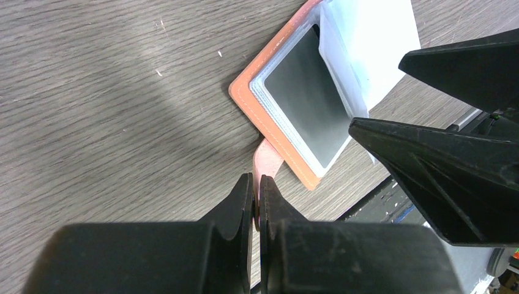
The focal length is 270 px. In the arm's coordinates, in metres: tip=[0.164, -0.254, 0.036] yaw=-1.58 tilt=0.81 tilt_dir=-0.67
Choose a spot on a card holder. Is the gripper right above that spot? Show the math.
Card holder: pixel (302, 90)
Where the gripper would land: (233, 167)
Error right in the picture ≈ 0.047 m
Error up in the picture ≈ 0.047 m
Picture right, in the arm's axes = (cos(yaw), sin(yaw)) = (cos(-1.58), sin(-1.58)) = (-0.009, -1.000)
Picture up, in the arm's axes = (-sin(yaw), cos(yaw)) = (1.000, -0.009)
Move = error right · picture right + error up · picture up = 0.047 · (-0.009, -1.000) + 0.047 · (1.000, -0.009) = (0.047, -0.047) m
Target = tip + move = (0.164, -0.254) + (0.047, -0.047) = (0.211, -0.301) m
Distance to move = √(0.047² + (-0.047)²) = 0.066 m
Lined up (within 0.02 m)? 0.066 ≥ 0.02, so no
